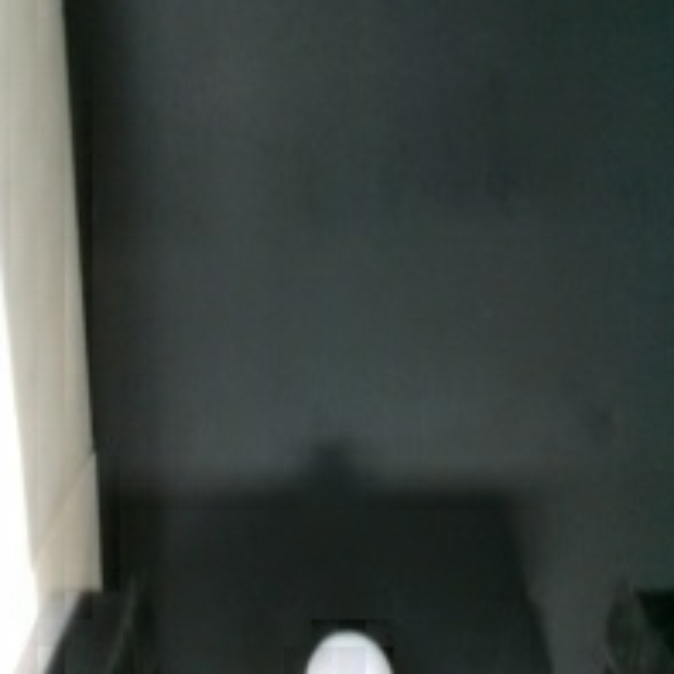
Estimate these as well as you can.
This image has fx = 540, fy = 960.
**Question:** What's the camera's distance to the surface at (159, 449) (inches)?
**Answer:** 4.9

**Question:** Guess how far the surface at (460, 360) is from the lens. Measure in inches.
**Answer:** 4.9

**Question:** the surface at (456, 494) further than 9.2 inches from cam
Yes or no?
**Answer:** no

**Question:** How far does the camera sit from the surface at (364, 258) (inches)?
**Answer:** 4.7

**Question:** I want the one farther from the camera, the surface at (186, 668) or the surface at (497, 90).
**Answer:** surface at (186, 668)

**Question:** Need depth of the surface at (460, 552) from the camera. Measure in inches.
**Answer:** 5.3

